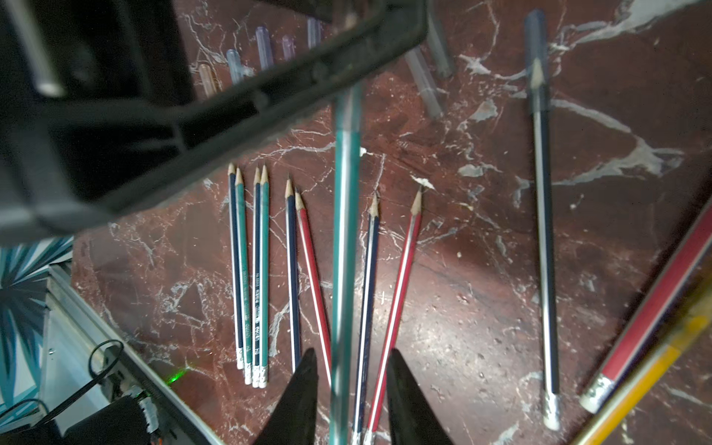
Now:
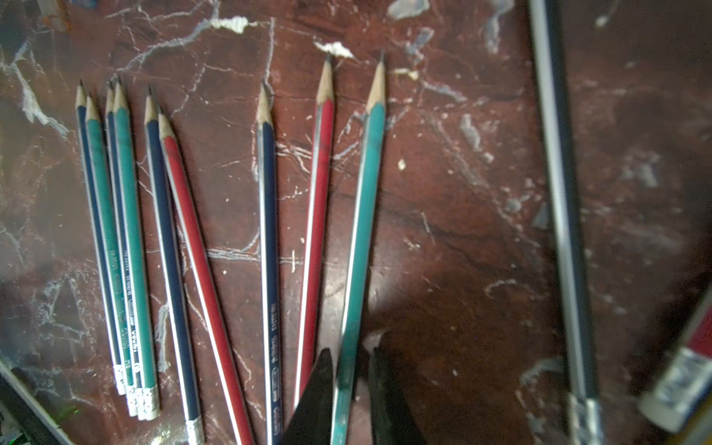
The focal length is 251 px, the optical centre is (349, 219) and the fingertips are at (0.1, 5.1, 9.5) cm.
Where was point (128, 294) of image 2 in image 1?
[256, 302]
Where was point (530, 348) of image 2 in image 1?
[526, 365]
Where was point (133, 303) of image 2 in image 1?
[259, 308]
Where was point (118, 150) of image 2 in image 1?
[261, 208]
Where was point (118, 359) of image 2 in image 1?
[240, 344]
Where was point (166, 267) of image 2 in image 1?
[290, 289]
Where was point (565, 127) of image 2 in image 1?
[551, 254]
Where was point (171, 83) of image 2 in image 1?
[305, 173]
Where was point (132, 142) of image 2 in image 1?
[268, 203]
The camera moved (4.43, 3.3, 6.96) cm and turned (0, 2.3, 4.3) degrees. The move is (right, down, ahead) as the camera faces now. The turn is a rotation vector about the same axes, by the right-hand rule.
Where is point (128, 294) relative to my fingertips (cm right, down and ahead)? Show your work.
Match in image 1: (256, 302)
Lens distortion: small
Without the rotation = (256, 302) rotated by (0, -2.3, -4.3) degrees = (251, 311)
Parallax in x = 251 - 128 = 123 px
Pixels from centre = 251 - 349 = -98 px
Depth = (focal length * move right - pixels from centre * move ahead) / parallax = (251 * 4.43 - (-98) * 6.96) / 123 = (1111.93 - (-682.08)) / 123 = 1794.01 / 123 = 14.6 cm
Right of the camera ~ -12.9 cm
Down from the camera ~ 4.1 cm
From the fingertips = (right, down, depth) - fingertips = (-12.9, 4.1, 14.6) - (0.1, 5.1, 9.5) = (-13.0, -1.0, 5.1) cm
Would closing now pinch that exact spot? no
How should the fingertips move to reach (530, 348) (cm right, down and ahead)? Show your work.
Match in image 1: (526, 365)
Lens distortion: small
Without the rotation = (526, 365) rotated by (0, -2.3, -4.3) degrees = (521, 348)
Parallax in x = 521 - 530 = -9 px, too small to triangulate
Depth ~ 7.7 cm
Right of the camera ~ 5.6 cm
Down from the camera ~ 3.7 cm
From the fingertips = (right, down, depth) - fingertips = (5.6, 3.7, 7.7) - (0.1, 5.1, 9.5) = (5.5, -1.4, -1.8) cm
Would closing now pinch that exact spot? no
